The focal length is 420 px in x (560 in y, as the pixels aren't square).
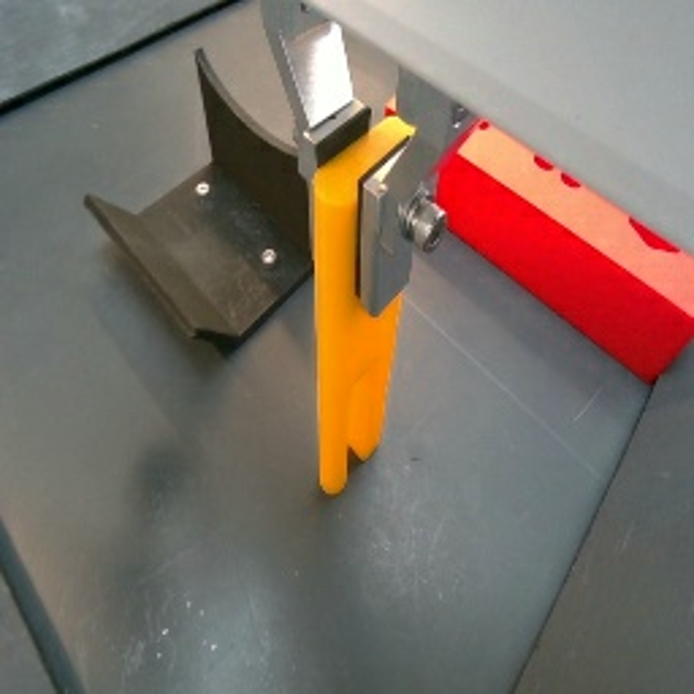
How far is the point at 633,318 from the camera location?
0.263m

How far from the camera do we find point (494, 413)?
0.262 m

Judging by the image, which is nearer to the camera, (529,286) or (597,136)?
(597,136)

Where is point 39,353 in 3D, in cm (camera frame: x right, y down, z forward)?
(-18.9, 0.3, 26.4)

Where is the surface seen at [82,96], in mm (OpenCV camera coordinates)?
(-236, -173, 385)

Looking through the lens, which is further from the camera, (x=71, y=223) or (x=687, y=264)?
(x=71, y=223)

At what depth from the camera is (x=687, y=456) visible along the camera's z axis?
220 millimetres

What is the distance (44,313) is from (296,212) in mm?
174

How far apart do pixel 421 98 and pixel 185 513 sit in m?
0.194

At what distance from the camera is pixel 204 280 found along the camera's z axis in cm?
28.7

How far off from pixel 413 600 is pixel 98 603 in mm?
155

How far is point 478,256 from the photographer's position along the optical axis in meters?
0.320

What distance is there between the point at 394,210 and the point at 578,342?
0.224m

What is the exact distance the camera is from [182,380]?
0.856 ft

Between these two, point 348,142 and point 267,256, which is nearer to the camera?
point 348,142

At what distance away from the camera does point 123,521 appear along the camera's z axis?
22.2 cm

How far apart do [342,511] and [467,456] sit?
0.255 feet

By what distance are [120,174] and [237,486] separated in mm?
229

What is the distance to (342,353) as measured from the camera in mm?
169

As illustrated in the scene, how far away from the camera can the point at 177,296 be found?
9.81 inches

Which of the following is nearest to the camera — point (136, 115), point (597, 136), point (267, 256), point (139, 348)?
point (597, 136)

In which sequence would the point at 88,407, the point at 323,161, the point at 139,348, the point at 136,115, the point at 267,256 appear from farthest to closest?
the point at 136,115 > the point at 267,256 > the point at 139,348 > the point at 88,407 > the point at 323,161

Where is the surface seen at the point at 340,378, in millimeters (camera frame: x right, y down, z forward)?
(1, 10, 178)
